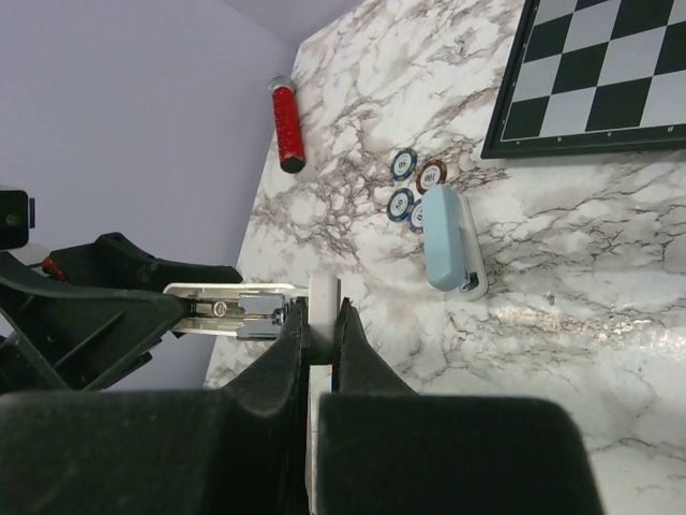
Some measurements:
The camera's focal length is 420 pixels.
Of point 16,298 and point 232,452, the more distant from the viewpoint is point 16,298.
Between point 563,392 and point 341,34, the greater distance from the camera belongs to point 341,34.
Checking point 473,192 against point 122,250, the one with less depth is point 122,250.
